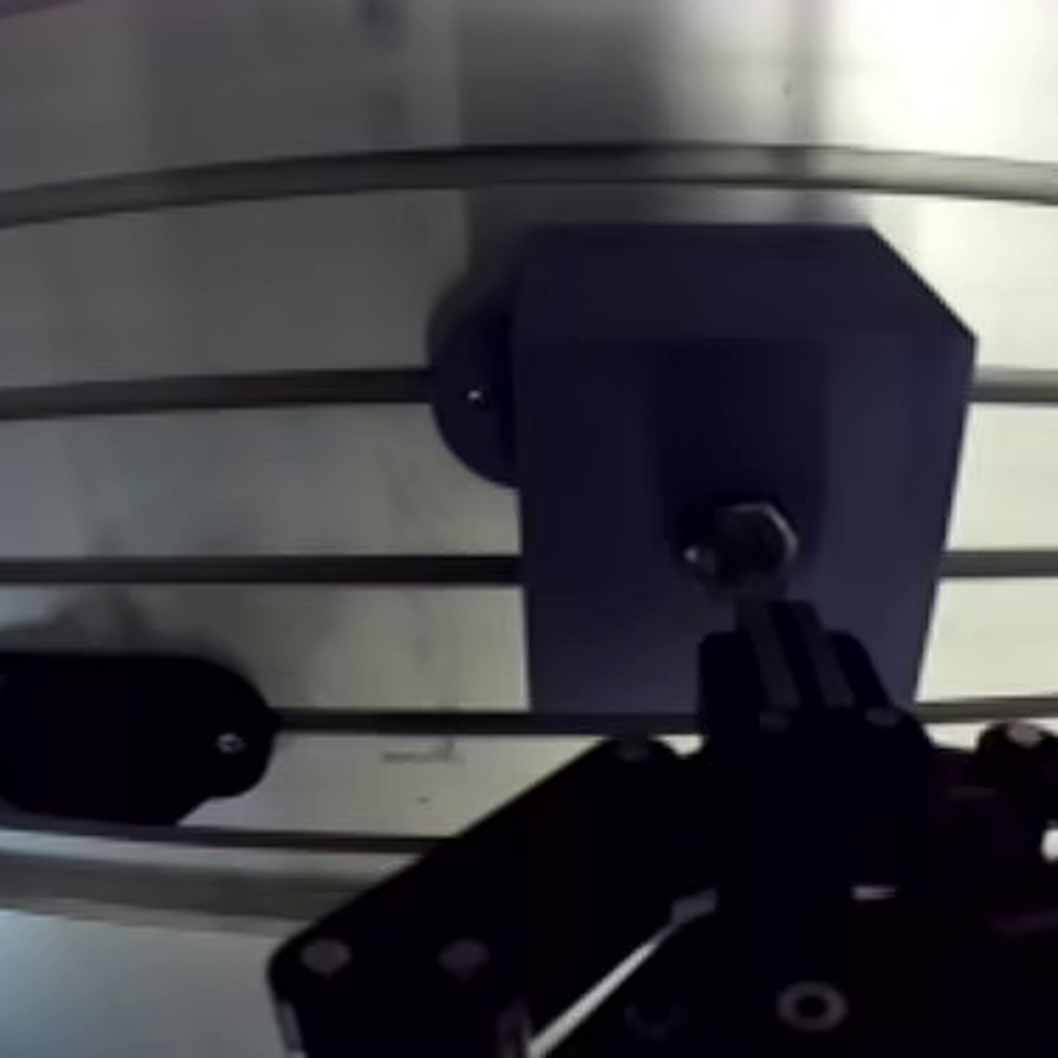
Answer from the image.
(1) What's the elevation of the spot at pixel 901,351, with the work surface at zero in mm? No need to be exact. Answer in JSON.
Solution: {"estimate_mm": 68}
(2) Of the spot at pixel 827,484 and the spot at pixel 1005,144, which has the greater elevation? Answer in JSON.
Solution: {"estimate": "spot at pixel 827,484"}
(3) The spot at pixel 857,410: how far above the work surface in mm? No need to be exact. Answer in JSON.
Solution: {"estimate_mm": 69}
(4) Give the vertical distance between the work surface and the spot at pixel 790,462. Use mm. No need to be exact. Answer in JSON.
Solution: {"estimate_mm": 69}
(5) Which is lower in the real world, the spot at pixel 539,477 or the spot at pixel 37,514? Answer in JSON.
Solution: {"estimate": "spot at pixel 37,514"}
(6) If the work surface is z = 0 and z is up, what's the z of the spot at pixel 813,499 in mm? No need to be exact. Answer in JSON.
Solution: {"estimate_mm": 69}
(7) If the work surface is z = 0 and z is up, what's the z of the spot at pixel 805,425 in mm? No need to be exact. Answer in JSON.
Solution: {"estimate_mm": 69}
